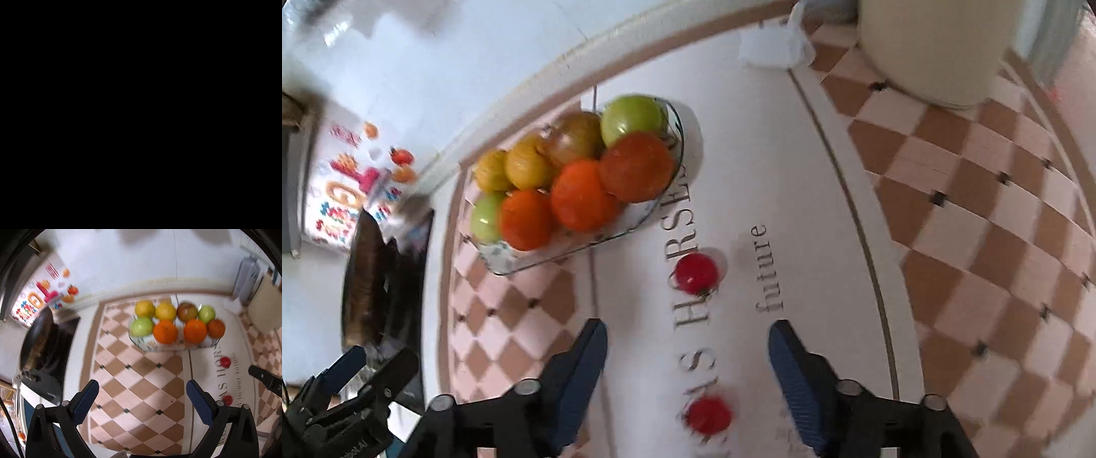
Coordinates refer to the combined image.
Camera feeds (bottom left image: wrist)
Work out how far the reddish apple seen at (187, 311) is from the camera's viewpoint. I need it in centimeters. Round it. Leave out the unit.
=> 26
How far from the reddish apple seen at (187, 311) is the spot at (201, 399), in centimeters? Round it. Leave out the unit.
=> 25
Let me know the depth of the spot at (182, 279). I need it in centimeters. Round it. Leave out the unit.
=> 35
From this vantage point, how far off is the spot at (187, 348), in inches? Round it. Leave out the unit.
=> 11
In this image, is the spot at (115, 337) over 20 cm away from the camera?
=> yes
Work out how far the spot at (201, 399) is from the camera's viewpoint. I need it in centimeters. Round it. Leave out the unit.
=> 7
